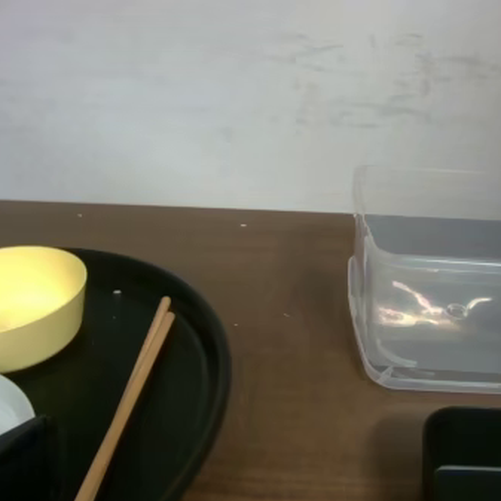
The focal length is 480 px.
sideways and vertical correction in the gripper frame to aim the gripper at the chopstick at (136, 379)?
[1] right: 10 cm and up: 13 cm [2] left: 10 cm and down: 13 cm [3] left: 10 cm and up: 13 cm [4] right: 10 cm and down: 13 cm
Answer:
2
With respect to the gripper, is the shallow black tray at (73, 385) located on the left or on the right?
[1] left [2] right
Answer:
1
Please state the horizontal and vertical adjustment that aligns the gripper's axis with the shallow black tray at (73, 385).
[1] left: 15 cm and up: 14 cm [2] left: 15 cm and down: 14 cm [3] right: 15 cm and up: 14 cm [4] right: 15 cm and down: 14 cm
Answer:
2
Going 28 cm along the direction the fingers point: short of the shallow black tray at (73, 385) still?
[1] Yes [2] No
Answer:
2
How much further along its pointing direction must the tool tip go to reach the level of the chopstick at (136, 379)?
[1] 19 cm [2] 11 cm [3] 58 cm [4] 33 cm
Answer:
1
